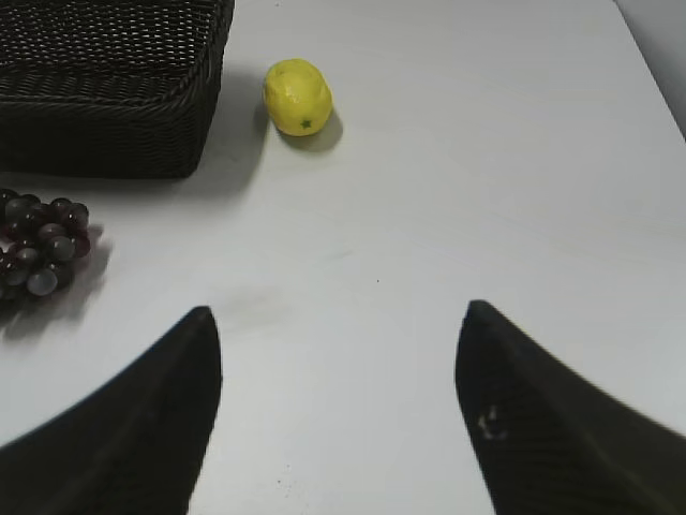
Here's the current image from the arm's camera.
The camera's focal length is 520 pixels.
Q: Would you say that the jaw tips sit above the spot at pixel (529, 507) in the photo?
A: Yes.
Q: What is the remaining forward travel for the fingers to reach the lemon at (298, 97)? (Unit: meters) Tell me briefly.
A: Along the tool axis, the lemon at (298, 97) sits beyond the tool tip by 0.388 m.
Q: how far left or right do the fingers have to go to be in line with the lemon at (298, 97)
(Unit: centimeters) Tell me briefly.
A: Measured left/right from the fingertips, the lemon at (298, 97) sits 3.0 cm left.
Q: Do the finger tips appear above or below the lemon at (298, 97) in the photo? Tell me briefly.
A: In the photo, the finger tips are below the lemon at (298, 97).
